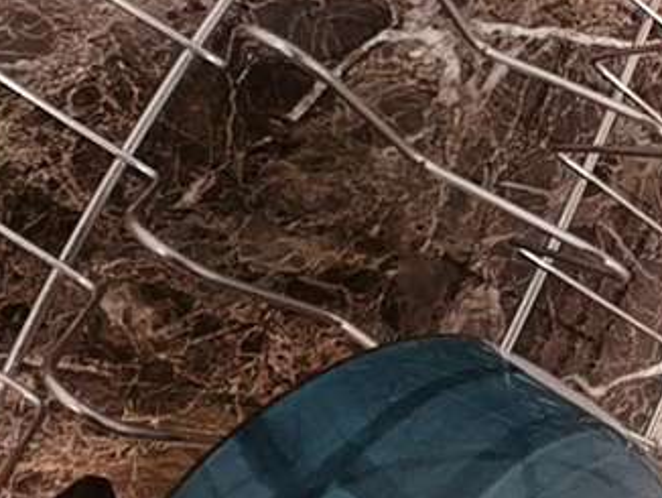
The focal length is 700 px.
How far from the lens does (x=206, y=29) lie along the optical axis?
0.19m

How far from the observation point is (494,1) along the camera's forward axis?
21.0 centimetres

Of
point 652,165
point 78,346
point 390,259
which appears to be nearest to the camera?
point 78,346

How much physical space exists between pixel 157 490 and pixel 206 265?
65 millimetres

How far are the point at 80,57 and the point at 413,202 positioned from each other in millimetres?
104

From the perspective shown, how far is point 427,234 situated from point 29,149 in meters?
0.12

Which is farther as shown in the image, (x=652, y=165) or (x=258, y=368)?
(x=652, y=165)

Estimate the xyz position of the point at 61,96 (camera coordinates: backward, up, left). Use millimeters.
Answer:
(-178, 40, 74)

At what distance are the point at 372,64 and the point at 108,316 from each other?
0.341 ft

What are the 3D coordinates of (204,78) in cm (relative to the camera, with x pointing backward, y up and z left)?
(-18.8, 4.7, 3.6)

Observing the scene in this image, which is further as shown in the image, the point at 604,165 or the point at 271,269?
the point at 604,165

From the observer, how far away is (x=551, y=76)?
21.5 centimetres

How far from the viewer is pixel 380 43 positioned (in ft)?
0.66

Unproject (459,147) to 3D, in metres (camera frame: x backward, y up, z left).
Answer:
(-0.207, 0.031, -0.039)

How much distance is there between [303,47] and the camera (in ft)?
0.64

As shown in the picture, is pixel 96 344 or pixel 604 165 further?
pixel 604 165

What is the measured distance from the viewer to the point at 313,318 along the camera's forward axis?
0.20m

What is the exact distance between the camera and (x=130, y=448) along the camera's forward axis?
18.2 cm

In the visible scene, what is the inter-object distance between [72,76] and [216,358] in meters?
0.09

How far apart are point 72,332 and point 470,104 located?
134mm

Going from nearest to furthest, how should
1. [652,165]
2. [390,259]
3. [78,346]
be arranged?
[78,346] < [390,259] < [652,165]

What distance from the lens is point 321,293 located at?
19.6cm

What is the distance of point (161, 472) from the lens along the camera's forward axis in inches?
7.24
